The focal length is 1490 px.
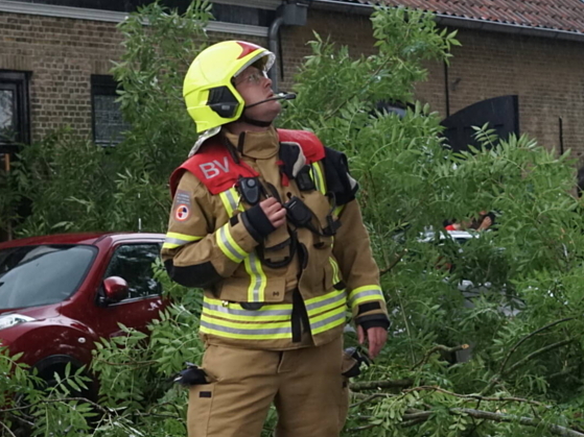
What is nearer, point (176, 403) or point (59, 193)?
point (176, 403)

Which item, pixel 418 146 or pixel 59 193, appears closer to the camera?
pixel 418 146

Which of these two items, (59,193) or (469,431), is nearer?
(469,431)

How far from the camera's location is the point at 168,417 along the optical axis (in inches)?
341

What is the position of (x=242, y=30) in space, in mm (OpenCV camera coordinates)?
(-628, -2406, 19162)

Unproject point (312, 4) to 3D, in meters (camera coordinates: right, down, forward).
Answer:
(0.28, -2.88, 20.13)

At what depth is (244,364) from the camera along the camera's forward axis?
507 centimetres

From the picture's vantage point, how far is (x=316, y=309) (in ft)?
17.1

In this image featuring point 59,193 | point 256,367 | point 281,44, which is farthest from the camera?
point 281,44

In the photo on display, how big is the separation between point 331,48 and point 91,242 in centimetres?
244

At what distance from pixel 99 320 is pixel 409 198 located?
240cm

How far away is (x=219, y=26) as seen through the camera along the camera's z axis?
18682mm

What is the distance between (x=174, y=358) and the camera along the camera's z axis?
8.91 meters

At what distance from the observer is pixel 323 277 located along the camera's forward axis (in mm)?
5331

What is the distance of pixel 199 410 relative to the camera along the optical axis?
16.6 feet

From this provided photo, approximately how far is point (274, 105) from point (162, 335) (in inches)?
162

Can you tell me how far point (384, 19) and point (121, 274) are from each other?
305cm

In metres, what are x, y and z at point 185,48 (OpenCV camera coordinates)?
(-1.05, -1.67, 14.73)

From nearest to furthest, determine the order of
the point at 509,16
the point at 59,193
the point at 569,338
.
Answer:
1. the point at 569,338
2. the point at 59,193
3. the point at 509,16

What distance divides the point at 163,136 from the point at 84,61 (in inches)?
139

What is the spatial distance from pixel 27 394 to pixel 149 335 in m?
2.86

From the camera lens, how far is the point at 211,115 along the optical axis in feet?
17.2

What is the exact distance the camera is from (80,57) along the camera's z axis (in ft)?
56.5
